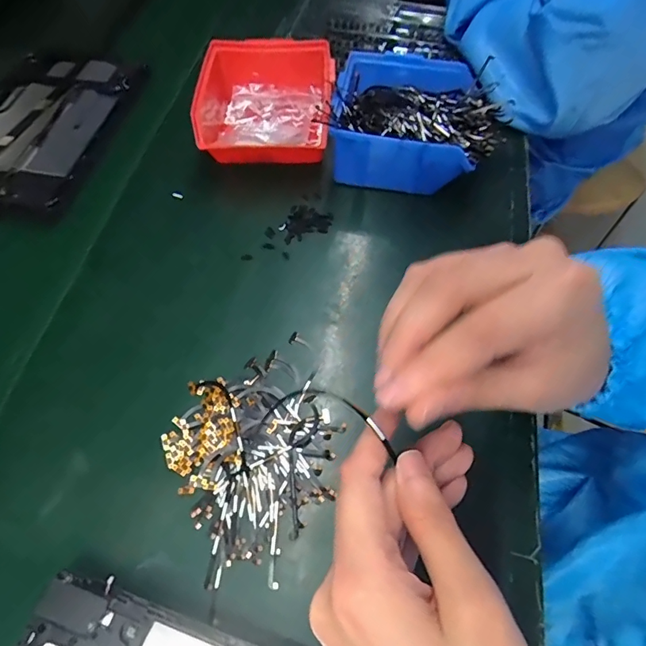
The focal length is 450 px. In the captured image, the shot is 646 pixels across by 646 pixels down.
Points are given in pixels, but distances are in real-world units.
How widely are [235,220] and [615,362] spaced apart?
0.332 m

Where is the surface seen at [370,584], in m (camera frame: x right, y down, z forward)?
(0.014, 0.079, 0.137)

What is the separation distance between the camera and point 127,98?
1.673ft

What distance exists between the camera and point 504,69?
0.464 meters

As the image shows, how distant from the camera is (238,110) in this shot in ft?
1.645

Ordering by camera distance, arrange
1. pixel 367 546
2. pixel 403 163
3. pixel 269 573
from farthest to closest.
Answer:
pixel 403 163 → pixel 269 573 → pixel 367 546

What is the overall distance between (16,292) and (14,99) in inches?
11.02

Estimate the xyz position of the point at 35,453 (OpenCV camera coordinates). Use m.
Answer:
(-0.211, 0.095, 0.331)

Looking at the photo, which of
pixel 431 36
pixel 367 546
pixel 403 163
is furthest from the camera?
pixel 431 36

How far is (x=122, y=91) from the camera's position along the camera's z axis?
510 millimetres

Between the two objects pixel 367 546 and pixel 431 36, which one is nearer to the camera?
pixel 367 546

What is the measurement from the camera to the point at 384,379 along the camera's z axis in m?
0.168

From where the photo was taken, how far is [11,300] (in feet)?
1.232

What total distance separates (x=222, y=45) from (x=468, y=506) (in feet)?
1.572

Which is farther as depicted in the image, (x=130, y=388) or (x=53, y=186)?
(x=53, y=186)

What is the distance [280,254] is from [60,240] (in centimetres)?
19.7

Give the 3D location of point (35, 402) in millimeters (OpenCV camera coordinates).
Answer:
(-222, 62, 349)

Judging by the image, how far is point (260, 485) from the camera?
0.307 metres

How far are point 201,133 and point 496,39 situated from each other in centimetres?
32.5

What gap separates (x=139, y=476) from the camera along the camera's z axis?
0.316 metres

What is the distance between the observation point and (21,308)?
37.4 cm

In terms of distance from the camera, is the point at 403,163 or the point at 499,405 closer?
the point at 499,405

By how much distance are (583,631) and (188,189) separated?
47.4 centimetres
